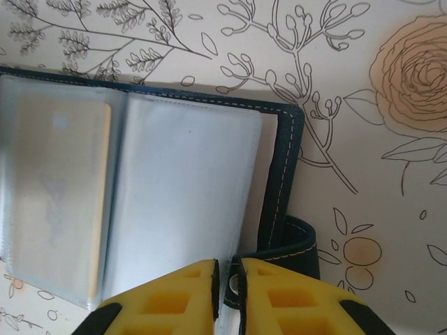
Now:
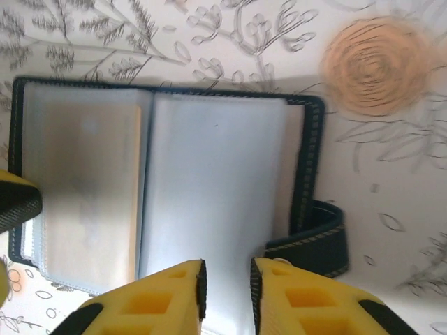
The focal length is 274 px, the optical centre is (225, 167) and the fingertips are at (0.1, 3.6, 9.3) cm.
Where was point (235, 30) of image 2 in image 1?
[269, 23]
